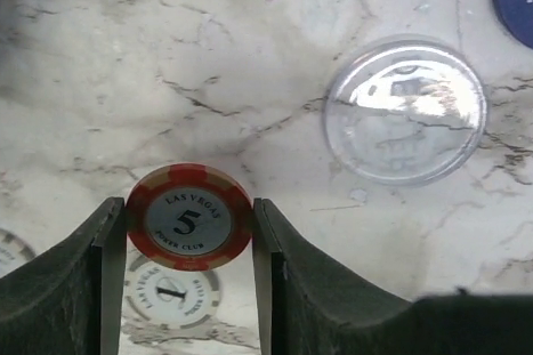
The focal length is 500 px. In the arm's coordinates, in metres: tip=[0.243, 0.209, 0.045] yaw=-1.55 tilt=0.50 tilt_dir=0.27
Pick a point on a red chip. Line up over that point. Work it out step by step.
Red chip: at (190, 207)
Where the gripper would land: (194, 209)
Error right in the image ≈ -0.001 m
Error up in the image ≈ 0.002 m
Image right, in the arm's axes = (cos(yaw), sin(yaw)) = (cos(-1.55), sin(-1.55)) = (0.021, -1.000)
Image up, in the arm's axes = (-sin(yaw), cos(yaw)) = (1.000, 0.021)
Move = error right × image right + error up × image up = -0.001 × (0.021, -1.000) + 0.002 × (1.000, 0.021) = (0.002, 0.001) m
Goal = tip + move = (0.243, 0.209) + (0.002, 0.001) = (0.245, 0.210) m
Distance to move = √(0.002² + 0.001²) = 0.002 m
Lined up before the move (within 0.02 m)? 0.002 < 0.02, so yes
